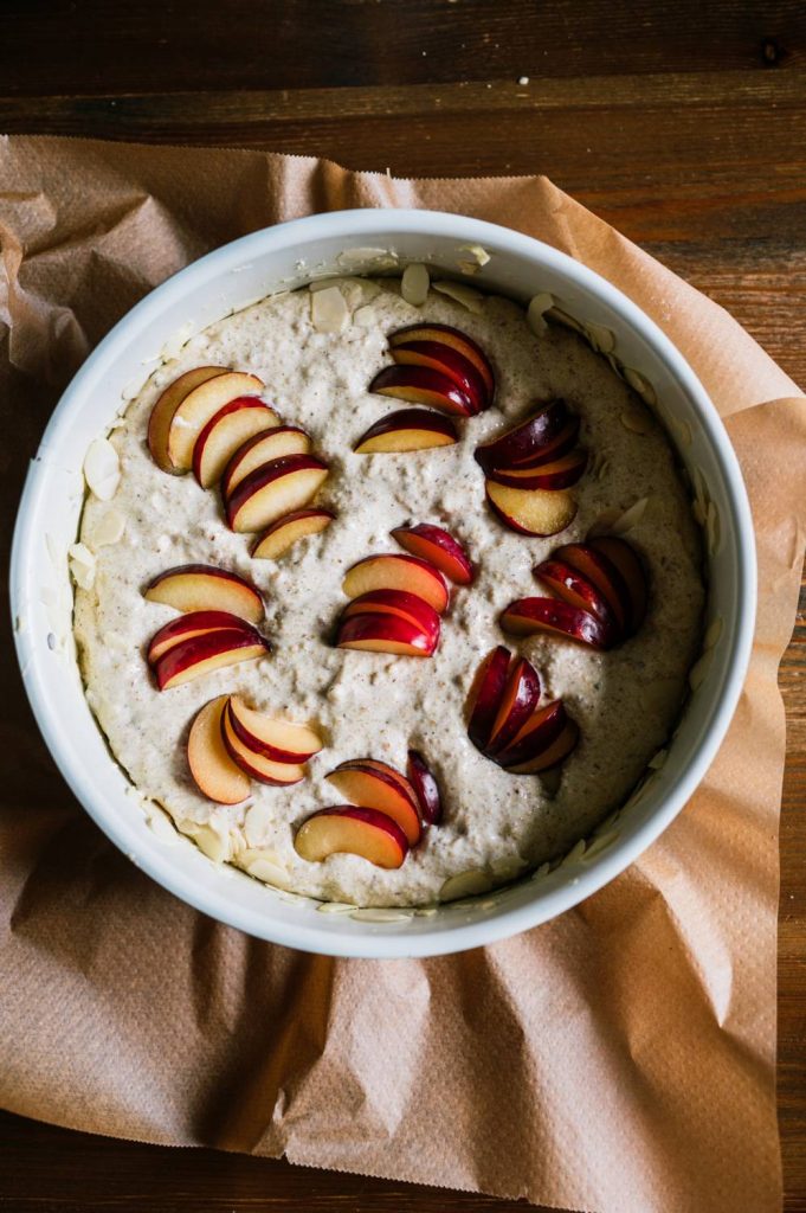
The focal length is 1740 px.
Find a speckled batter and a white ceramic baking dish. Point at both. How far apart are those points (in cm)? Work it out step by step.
Speckled batter: at (313, 601), depth ≈ 62.4 cm
White ceramic baking dish: at (230, 295), depth ≈ 63.2 cm
Gap in the image plane ≈ 11.5 cm
Depth gap = 63.2 - 62.4 = 0.8 cm
Total distance = sqrt(gap in the image plane^2 + depth gap^2) = sqrt(11.5^2 + 0.8^2) = 11.5 cm
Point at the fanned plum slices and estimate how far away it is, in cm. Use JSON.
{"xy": [373, 813], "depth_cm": 61.8}
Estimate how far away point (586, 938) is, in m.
0.665
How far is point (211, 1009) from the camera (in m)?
0.664
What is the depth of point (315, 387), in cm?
63.1
